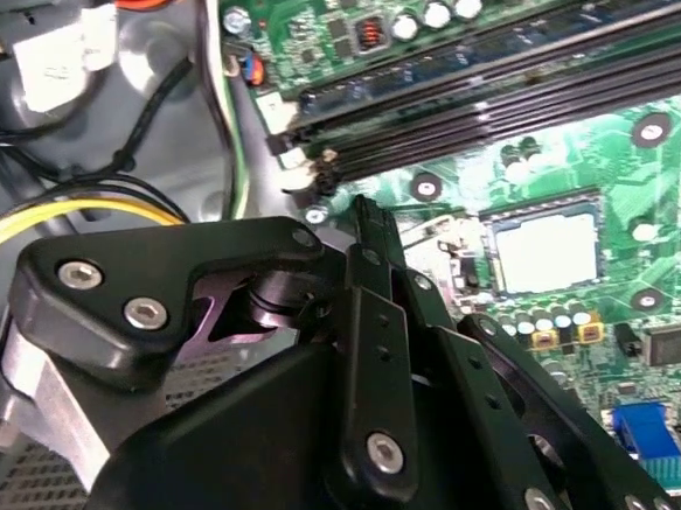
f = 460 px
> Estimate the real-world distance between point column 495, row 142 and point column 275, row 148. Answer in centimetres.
7
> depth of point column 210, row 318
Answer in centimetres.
10
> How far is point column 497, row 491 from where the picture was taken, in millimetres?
67
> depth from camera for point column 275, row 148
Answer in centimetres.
15
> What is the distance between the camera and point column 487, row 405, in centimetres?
8
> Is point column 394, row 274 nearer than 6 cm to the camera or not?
No
